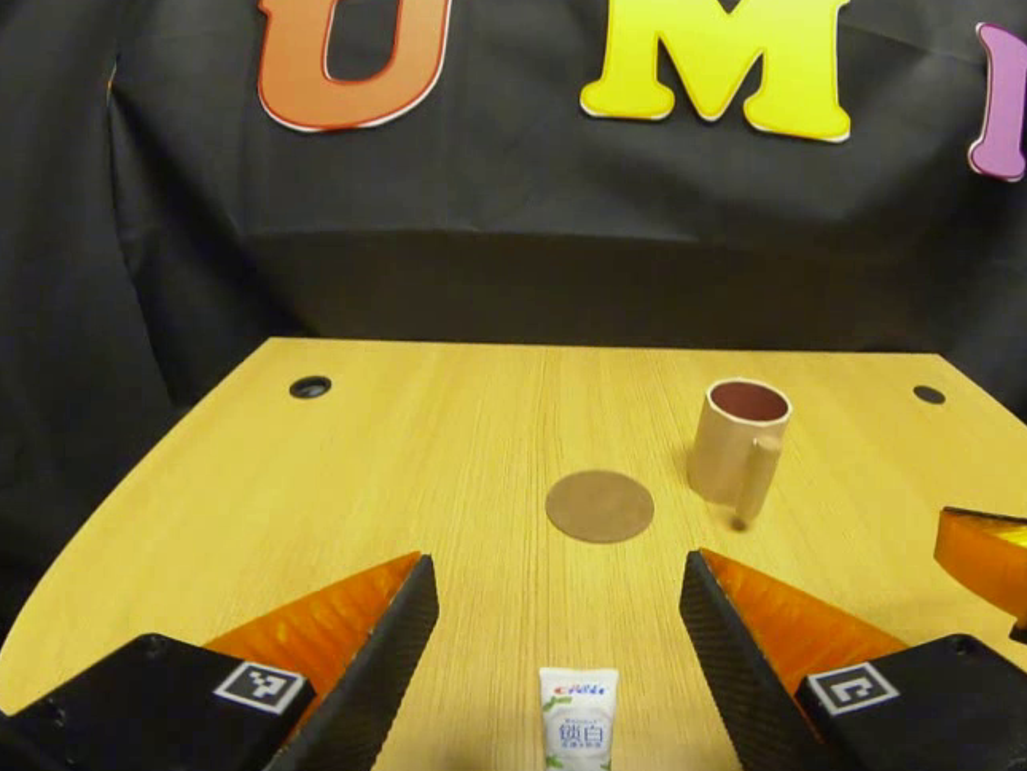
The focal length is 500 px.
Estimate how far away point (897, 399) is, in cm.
53.0
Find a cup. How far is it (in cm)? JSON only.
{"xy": [734, 457], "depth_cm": 35.9}
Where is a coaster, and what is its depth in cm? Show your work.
Location: (599, 502)
Opposite edges: (545, 506), (652, 506)
Span in pixels = 652 − 545 = 107 px
Real span ≈ 8.3 cm
Distance = focal length × real span / span in pixels = 500 × 8.3 / 107 = 38.8 cm
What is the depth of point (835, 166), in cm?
53.6
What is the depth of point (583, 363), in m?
0.587
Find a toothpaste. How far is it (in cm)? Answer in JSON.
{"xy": [578, 693], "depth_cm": 21.4}
